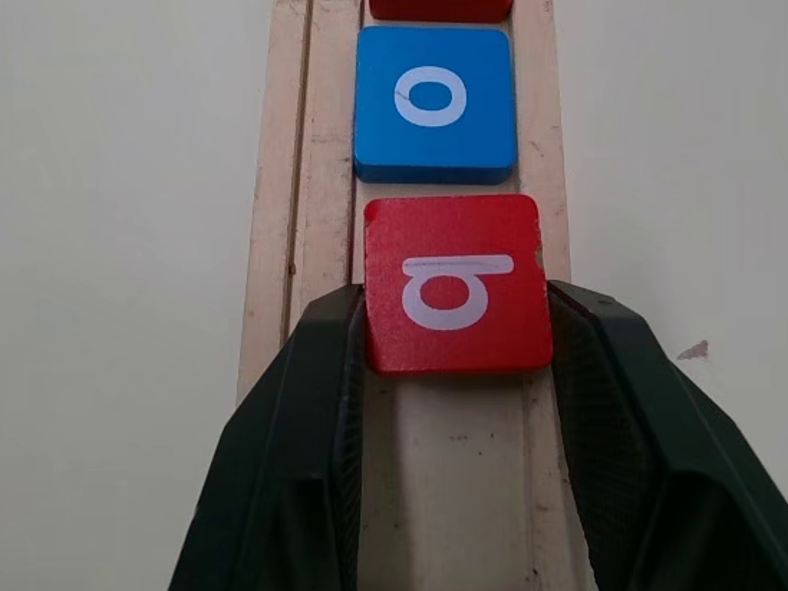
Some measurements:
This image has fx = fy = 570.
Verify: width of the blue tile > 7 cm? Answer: No
